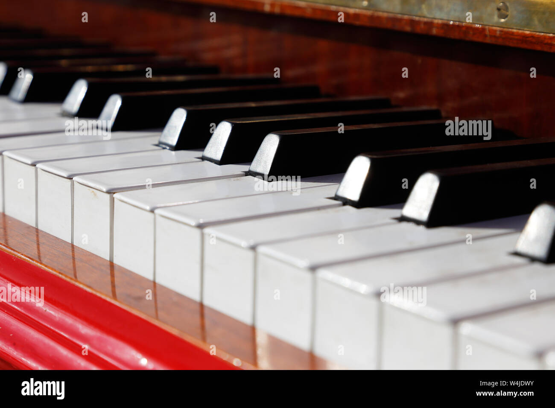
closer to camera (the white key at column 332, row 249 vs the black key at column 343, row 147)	white key
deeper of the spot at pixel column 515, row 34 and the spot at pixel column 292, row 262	spot at pixel column 515, row 34
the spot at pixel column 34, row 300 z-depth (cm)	38
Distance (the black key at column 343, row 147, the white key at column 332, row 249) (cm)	9
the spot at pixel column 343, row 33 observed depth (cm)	51
